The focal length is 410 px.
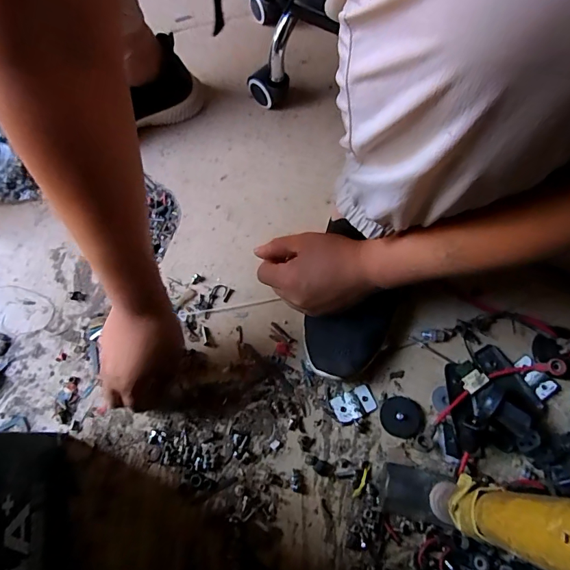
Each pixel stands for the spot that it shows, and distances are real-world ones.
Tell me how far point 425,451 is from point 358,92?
37.6 cm

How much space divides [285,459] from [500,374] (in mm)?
252

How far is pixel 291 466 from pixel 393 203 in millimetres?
308

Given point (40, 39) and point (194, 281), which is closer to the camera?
point (40, 39)

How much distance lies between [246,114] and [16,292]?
386 millimetres

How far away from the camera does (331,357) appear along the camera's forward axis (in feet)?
1.44

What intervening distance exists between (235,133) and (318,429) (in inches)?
16.12

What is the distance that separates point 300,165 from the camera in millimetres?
565

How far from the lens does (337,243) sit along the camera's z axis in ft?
1.30

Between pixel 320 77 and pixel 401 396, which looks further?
pixel 320 77

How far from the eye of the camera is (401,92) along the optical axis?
16.2cm

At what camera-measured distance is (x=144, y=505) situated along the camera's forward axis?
0.43 meters

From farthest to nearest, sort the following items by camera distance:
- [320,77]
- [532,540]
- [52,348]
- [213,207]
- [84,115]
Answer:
1. [320,77]
2. [213,207]
3. [52,348]
4. [84,115]
5. [532,540]

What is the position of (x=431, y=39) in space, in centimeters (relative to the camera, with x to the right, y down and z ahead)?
(4.9, -8.2, 13.1)

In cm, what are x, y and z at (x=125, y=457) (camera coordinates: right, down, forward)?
(-16.4, 17.7, 45.2)

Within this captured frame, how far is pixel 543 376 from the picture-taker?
18.10 inches

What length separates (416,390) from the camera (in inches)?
18.28

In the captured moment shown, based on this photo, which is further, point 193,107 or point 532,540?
point 193,107

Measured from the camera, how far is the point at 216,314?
50.0 centimetres

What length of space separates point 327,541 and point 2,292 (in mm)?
462

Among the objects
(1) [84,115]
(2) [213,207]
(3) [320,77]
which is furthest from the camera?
(3) [320,77]

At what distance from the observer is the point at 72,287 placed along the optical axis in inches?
20.37

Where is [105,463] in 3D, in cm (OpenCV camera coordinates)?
(-18.4, 18.1, 44.8)
